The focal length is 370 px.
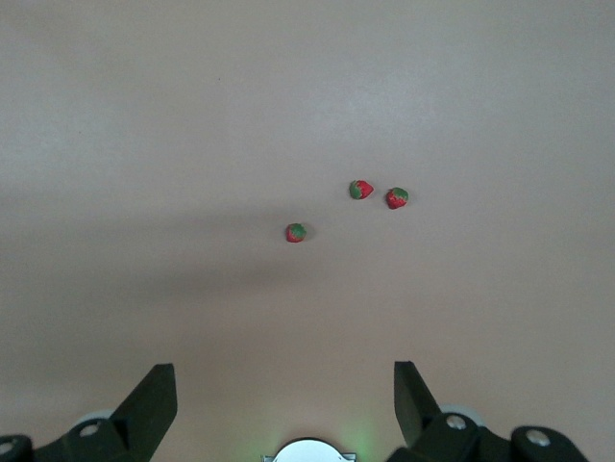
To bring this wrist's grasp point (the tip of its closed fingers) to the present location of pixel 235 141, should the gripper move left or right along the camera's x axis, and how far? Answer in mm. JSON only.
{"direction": "left", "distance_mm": 109}

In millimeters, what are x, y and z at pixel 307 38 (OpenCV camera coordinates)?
(-4, -294, 563)

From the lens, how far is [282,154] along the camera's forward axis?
0.607 metres

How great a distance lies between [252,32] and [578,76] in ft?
1.648

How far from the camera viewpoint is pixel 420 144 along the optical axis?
1.957 ft

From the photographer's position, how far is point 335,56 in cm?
56.7

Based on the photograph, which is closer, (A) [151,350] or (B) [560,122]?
(B) [560,122]

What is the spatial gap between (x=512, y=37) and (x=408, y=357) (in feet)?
1.809

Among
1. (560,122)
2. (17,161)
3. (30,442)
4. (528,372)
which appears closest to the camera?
(30,442)

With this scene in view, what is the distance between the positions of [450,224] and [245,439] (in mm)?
569

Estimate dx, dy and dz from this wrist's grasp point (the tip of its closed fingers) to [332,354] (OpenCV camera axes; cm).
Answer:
(5.1, 16.5, 52.1)

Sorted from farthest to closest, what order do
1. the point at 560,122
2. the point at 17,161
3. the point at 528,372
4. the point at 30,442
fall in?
1. the point at 528,372
2. the point at 17,161
3. the point at 560,122
4. the point at 30,442

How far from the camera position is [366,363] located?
687 millimetres

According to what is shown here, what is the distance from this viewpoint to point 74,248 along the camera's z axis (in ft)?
2.138

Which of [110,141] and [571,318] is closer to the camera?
[110,141]

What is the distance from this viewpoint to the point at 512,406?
2.290 ft

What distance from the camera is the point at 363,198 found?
2.025 ft

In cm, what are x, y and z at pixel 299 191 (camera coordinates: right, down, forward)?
(-1.8, -6.9, 62.1)

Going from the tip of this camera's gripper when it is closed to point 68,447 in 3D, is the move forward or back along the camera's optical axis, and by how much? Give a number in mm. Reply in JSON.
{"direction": "back", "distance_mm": 65}

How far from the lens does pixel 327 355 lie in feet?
2.248

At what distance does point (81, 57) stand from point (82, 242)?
11.93 inches

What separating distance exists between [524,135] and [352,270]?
35.1 centimetres

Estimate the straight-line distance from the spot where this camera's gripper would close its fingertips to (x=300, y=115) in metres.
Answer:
0.492

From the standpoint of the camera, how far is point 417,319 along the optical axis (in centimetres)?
66.3

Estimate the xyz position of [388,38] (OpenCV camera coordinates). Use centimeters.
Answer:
(11.9, -29.3, 55.8)

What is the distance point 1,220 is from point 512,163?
34.45 inches

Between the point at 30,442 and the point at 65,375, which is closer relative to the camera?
the point at 30,442
